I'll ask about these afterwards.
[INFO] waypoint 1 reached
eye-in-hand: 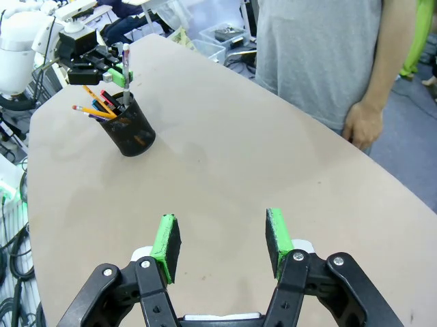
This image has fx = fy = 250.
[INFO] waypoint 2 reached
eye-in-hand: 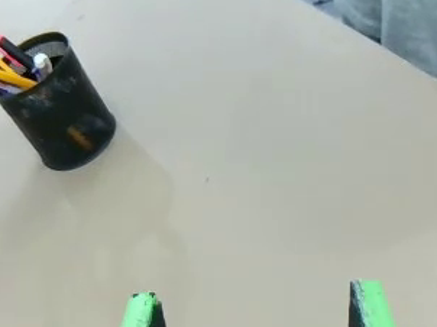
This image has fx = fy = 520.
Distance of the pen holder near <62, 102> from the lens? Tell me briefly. The estimated depth of the pen holder near <62, 102> from the camera is 42.2 cm.
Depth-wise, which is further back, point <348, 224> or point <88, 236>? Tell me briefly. From the camera's viewpoint, the farther of point <348, 224> and point <88, 236> is point <88, 236>.
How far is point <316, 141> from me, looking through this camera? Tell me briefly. Point <316, 141> is at a depth of 40.8 cm.
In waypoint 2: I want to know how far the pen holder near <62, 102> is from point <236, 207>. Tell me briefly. The actual distance between the pen holder near <62, 102> and point <236, 207> is close to 16.9 cm.
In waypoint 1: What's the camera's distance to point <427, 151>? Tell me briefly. The z-distance from the camera to point <427, 151> is 113.5 cm.
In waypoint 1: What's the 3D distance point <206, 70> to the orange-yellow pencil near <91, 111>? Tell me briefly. The segment joining point <206, 70> and the orange-yellow pencil near <91, 111> has a length of 30.5 cm.
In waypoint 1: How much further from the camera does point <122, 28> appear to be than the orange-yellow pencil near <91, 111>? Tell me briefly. Depth-wise, point <122, 28> exceeds the orange-yellow pencil near <91, 111> by 189.1 cm.
